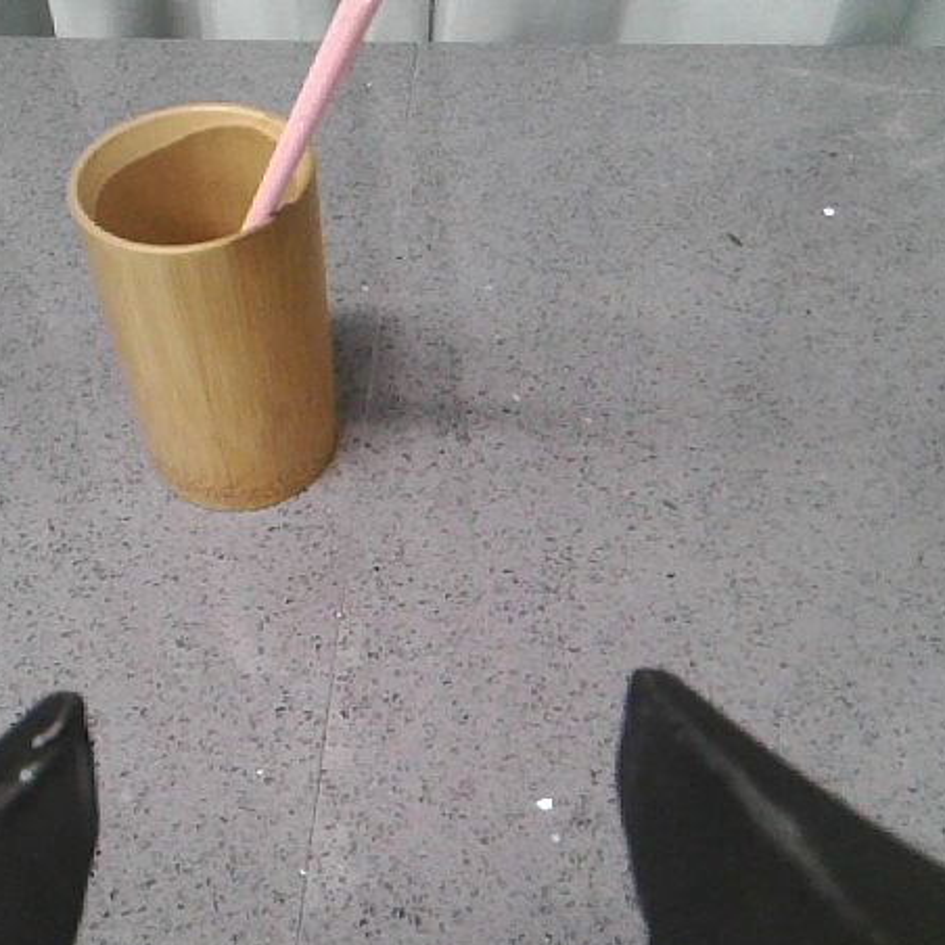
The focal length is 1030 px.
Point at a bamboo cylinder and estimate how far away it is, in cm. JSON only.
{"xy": [214, 308], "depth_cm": 32.2}
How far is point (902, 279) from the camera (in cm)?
47.8
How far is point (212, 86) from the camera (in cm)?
61.5
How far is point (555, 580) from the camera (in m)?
0.379
